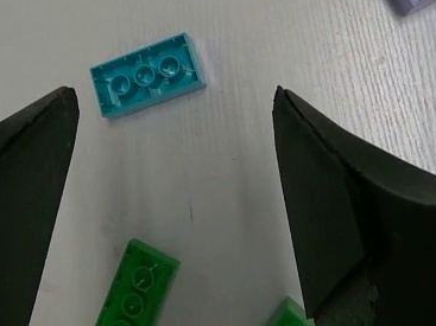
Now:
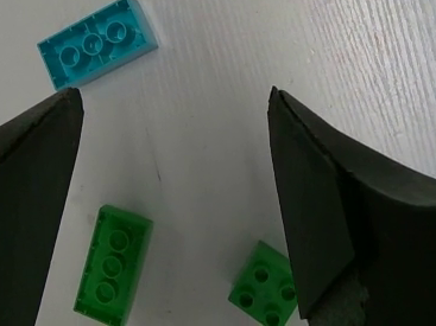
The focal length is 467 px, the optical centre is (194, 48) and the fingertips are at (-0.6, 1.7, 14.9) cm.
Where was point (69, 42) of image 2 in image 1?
[120, 70]
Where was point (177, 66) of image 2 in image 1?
[223, 108]
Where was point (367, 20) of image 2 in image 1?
[418, 85]
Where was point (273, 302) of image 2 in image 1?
out of view
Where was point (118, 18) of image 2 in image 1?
[171, 53]
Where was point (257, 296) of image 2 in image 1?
out of view
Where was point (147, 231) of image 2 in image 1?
[173, 272]
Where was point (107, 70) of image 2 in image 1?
[154, 103]
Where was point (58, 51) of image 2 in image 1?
[108, 78]
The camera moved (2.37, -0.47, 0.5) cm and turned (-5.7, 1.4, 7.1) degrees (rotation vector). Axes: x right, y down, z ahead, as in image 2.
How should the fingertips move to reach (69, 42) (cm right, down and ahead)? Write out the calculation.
Same point in image 1: (120, 70)
Lens distortion: small
With the camera's turn undone = (120, 70) rotated by (5.7, -1.4, -7.1) degrees = (109, 33)
Shift in x = 109 − 69 = 40 px
Pixels from centre = 109 − 194 = -85 px
Depth = (focal length × move right − pixels from centre × move ahead) ÷ shift = (467 × 2.37 − (-85) × 0.5) ÷ 40 = (1106.79 − (-42.5)) ÷ 40 = 1149.29 ÷ 40 = 28.7 cm
Right of the camera = (x − centre x) × depth ÷ focal length = (69 − 194) × 28.7 ÷ 467 = -7.7 cm
Down from the camera = (y − centre y) × depth ÷ focal length = (42 − 48) × 28.7 ÷ 467 = -0.4 cm
Offset = (right, down, depth) − fingertips = (-7.7, -0.4, 28.7) − (-0.6, 1.7, 14.9) = (-7.1, -2.1, 13.8) cm
Would the fingertips close on that exact spot? no
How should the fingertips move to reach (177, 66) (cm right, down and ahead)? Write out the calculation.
Same point in image 1: (223, 108)
Lens distortion: small
With the camera's turn undone = (223, 108) rotated by (5.7, -1.4, -7.1) degrees = (216, 58)
Shift in x = 216 − 177 = 39 px
Pixels from centre = 216 − 194 = 22 px
Depth = (focal length × move right − pixels from centre × move ahead) ÷ shift = (467 × 2.37 − 22 × 0.5) ÷ 39 = (1106.79 − 11) ÷ 39 = 1095.79 ÷ 39 = 28.1 cm
Right of the camera = (x − centre x) × depth ÷ focal length = (177 − 194) × 28.1 ÷ 467 = -1.0 cm
Down from the camera = (y − centre y) × depth ÷ focal length = (66 − 48) × 28.1 ÷ 467 = 1.1 cm
Offset = (right, down, depth) − fingertips = (-1.0, 1.1, 28.1) − (-0.6, 1.7, 14.9) = (-0.4, -0.6, 13.2) cm
Would the fingertips close on that exact spot? no
